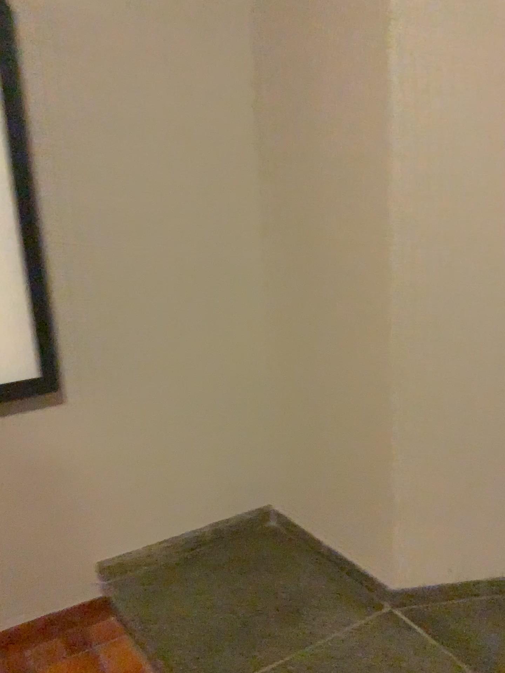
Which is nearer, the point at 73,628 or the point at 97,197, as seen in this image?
the point at 97,197

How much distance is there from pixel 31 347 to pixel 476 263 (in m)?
1.33

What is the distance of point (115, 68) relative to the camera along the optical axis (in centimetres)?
171

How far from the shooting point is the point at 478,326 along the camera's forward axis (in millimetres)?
1582

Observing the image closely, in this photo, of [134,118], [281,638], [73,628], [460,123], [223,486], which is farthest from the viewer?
[223,486]

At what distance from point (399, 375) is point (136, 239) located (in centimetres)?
94

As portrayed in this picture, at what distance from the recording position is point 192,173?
6.19 feet

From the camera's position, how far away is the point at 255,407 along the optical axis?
6.95 feet

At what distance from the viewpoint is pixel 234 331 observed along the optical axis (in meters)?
2.05

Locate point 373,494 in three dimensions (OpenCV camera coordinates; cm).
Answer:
(39, 52, 177)

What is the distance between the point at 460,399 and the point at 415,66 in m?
0.92

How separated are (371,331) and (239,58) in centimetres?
103

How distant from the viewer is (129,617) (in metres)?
1.75

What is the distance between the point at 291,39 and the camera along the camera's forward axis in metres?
1.77

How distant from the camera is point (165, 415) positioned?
2.00 m

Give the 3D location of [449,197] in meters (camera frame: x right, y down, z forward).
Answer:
(0.53, -0.35, 1.50)

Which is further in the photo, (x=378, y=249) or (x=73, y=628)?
(x=73, y=628)

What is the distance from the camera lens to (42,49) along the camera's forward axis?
1589 mm

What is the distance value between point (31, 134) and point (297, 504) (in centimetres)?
155

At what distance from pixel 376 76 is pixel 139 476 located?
148 cm

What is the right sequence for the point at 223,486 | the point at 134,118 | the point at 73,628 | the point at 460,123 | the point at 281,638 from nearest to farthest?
1. the point at 460,123
2. the point at 281,638
3. the point at 134,118
4. the point at 73,628
5. the point at 223,486

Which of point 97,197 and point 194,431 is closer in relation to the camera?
point 97,197

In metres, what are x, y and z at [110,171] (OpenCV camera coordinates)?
(-0.44, -0.50, 1.75)
